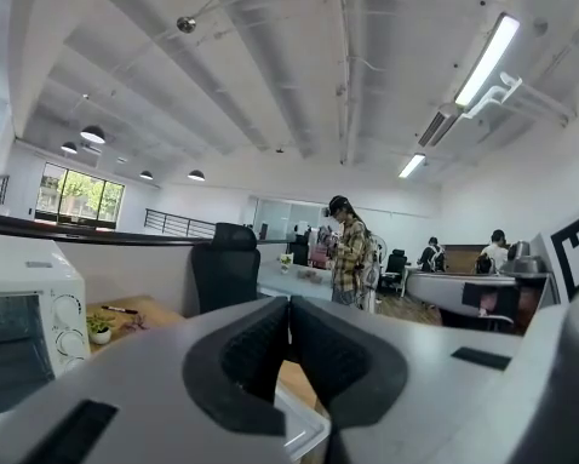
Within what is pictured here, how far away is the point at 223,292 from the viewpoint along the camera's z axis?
3.532 ft

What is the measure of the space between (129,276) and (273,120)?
4.221 meters

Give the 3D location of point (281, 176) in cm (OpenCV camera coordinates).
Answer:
(-22.9, -163.5, 517.4)

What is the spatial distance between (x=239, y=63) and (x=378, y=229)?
494.0 cm

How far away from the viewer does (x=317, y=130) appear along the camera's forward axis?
3780 mm

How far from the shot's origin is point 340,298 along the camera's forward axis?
1.546 meters

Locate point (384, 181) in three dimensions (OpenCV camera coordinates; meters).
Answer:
(2.700, -1.388, 4.697)

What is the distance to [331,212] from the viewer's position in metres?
1.671

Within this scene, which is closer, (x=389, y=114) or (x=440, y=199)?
(x=389, y=114)

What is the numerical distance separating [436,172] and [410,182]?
79.1 centimetres

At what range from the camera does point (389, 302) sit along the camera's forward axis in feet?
11.906

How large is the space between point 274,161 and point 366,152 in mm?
2644

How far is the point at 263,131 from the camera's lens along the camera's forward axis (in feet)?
14.161

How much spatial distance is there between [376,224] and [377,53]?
401.0 cm

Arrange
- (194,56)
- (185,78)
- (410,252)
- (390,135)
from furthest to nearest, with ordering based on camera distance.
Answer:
(410,252)
(390,135)
(185,78)
(194,56)

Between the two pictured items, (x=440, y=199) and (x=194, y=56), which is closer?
(x=194, y=56)

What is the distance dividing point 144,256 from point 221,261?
0.472 m

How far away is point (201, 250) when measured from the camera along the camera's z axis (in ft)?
3.262

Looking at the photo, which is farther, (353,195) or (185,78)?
(353,195)

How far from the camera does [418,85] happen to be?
1.796 meters

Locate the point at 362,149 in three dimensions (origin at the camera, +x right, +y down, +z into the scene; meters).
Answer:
(1.821, -1.992, 4.028)

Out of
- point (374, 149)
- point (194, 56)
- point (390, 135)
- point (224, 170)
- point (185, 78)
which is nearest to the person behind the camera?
point (194, 56)

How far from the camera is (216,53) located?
1.960 meters
